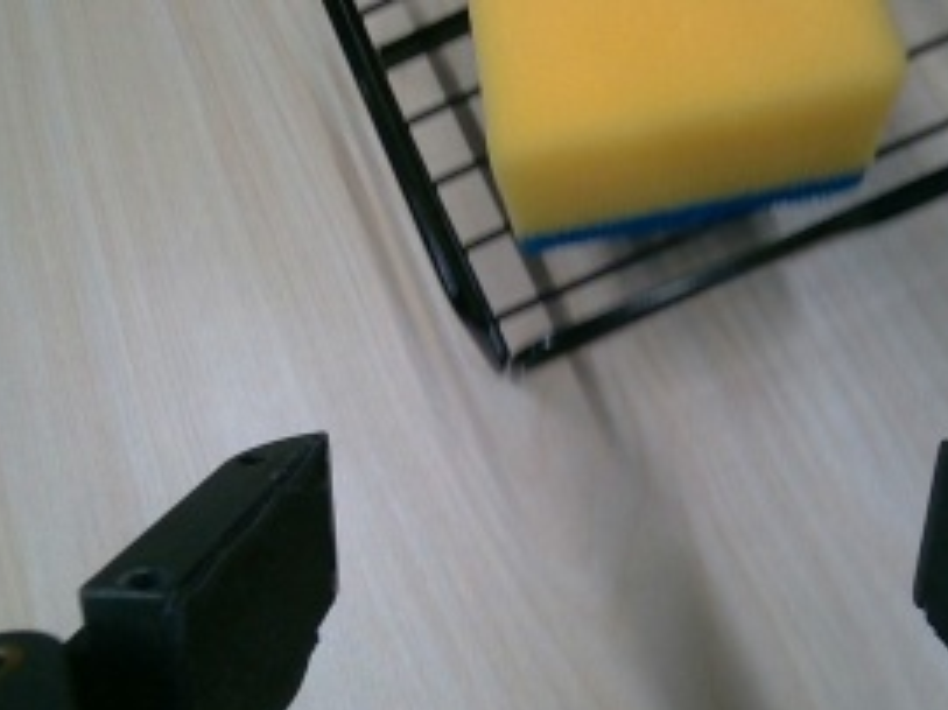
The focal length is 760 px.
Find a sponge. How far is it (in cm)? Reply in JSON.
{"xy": [683, 113], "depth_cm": 12.5}
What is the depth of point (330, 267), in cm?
20.3
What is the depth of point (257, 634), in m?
0.074
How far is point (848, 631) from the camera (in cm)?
16.4
